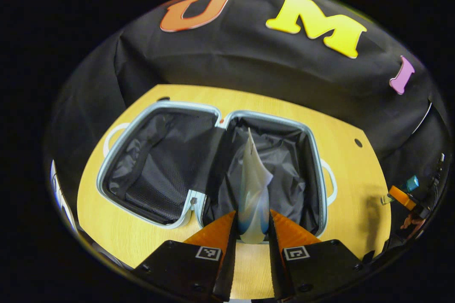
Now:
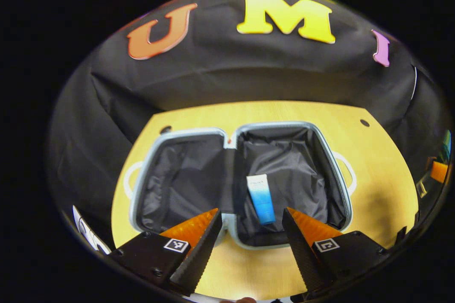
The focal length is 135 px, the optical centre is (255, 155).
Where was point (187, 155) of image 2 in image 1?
[176, 126]
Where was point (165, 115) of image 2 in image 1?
[167, 87]
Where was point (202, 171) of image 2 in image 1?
[185, 144]
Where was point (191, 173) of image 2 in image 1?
[173, 143]
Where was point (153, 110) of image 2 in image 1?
[158, 80]
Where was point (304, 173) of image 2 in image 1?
[287, 173]
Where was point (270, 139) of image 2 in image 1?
[262, 131]
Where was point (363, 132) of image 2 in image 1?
[354, 151]
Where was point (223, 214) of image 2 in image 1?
[193, 192]
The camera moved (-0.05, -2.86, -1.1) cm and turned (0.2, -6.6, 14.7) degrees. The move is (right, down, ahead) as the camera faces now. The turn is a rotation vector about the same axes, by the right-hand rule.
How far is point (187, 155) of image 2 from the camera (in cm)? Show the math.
Match in image 1: (176, 126)
Lens distortion: too large to triangulate
Depth: about 30.3 cm
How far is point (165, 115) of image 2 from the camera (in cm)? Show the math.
Match in image 1: (167, 87)
Lens distortion: too large to triangulate
Depth: about 48.2 cm
